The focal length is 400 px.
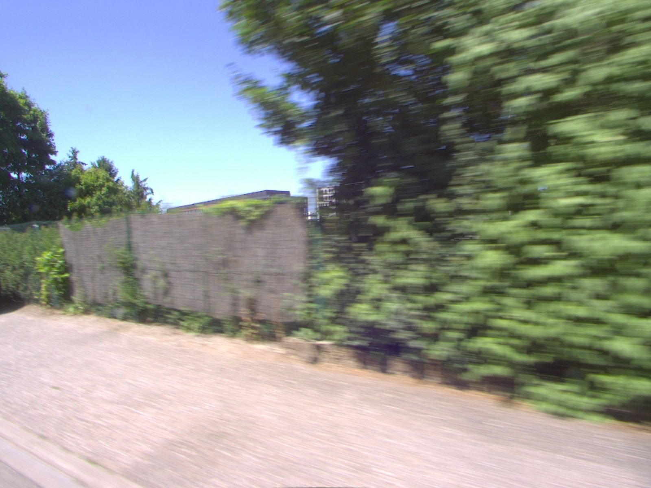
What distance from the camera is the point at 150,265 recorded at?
635cm

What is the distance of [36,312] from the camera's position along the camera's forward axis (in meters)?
8.28

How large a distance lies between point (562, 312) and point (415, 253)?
1247mm

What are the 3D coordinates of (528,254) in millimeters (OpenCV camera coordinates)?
(1582, 81, 3134)

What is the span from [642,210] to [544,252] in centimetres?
64

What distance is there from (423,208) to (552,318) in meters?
1.33

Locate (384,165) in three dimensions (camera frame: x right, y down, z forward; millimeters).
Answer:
(552, -702, 3760)

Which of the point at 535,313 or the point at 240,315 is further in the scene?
the point at 240,315

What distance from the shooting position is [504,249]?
3.34 meters

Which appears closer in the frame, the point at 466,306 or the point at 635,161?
the point at 635,161

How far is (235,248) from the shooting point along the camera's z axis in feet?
17.5

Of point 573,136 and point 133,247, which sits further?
point 133,247

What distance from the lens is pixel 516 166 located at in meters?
3.24

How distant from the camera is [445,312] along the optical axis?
355cm

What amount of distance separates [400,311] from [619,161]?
2.00 m

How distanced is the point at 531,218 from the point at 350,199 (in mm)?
1817

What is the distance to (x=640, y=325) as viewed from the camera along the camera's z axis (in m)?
2.79

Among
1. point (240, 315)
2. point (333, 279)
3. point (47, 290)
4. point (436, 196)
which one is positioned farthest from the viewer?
point (47, 290)

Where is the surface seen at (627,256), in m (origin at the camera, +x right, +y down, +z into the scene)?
(2.08, 0.08, 2.78)

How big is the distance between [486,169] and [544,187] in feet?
1.63

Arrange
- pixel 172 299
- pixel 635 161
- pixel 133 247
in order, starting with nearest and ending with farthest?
pixel 635 161 < pixel 172 299 < pixel 133 247

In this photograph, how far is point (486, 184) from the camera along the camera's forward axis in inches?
132

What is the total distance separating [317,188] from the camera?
4046 mm
